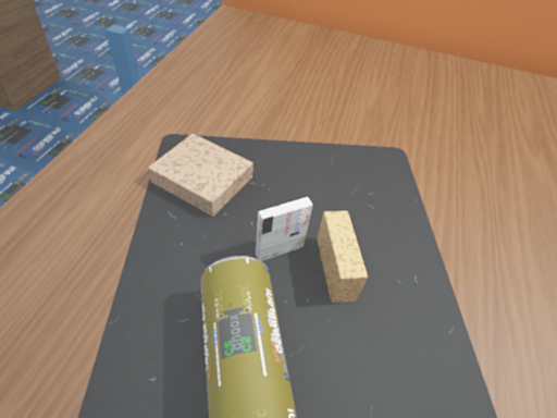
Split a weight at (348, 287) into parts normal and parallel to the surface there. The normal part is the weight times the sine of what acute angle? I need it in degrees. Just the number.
0
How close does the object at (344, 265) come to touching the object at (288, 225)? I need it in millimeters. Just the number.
15
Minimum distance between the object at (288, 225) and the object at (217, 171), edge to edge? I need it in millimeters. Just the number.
60
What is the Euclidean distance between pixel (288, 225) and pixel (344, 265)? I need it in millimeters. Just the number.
56
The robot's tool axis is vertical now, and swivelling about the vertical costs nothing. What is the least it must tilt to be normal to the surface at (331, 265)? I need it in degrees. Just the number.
89
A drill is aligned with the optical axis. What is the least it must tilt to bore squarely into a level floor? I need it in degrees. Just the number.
41
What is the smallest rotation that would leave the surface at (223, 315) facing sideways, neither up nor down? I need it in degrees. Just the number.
62
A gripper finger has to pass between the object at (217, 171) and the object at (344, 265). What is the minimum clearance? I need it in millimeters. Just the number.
97
